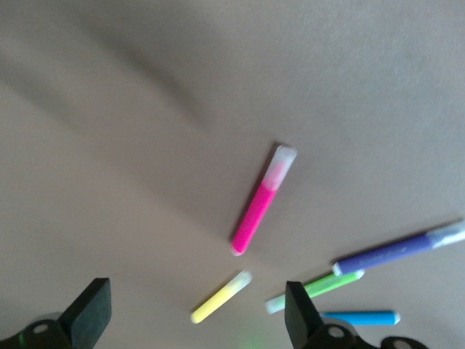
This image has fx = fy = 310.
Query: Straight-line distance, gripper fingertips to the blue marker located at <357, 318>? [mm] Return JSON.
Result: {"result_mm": 341}
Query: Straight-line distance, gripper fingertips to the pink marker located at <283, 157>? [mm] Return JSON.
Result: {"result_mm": 125}
